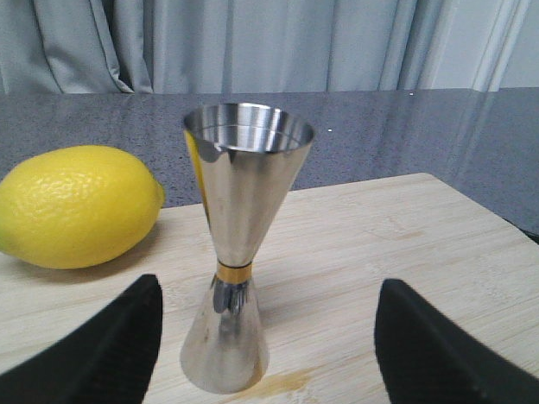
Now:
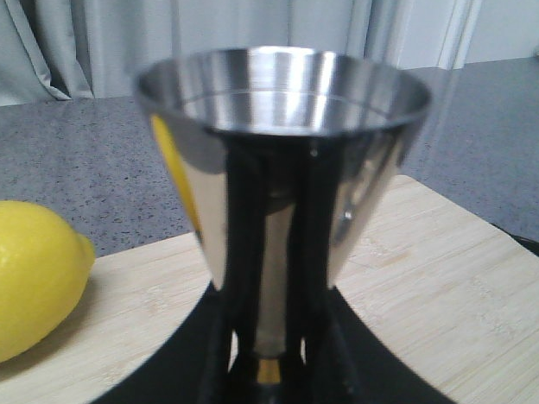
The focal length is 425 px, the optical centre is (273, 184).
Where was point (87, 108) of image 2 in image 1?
[148, 101]
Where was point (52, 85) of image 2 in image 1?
[120, 78]
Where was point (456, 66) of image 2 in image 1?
[491, 89]
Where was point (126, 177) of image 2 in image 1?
[180, 157]
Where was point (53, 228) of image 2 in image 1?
[139, 168]
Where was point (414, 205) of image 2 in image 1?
[432, 197]
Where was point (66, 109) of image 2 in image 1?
[130, 100]
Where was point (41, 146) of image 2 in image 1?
[110, 127]
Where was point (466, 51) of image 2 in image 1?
[502, 76]
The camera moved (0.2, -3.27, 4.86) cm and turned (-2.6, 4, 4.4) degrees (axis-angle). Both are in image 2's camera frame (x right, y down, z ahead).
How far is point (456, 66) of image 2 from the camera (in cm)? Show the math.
In image 1: (491, 89)
Lens distortion: small
Corrected for the turn = (491, 89) rotated by (2.6, -4, -4.4) degrees = (449, 57)
Shift in y = 57 - 66 = -9 px, too small to triangulate
Depth: about 86.5 cm
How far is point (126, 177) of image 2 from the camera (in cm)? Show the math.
In image 1: (180, 157)
Lens distortion: small
Corrected for the turn = (180, 157) rotated by (2.6, -4, -4.4) degrees = (145, 145)
Shift in y = 145 - 177 = -32 px
Pixels from centre = 145 - 184 = -39 px
Depth = (focal length * move down - pixels from centre * move ahead) / shift = (425 * (-3.27) - (-39) * 4.86) / (-32) = (-1389.75 - (-189.54)) / (-32) = -1200.21 / (-32) = 37.5 cm
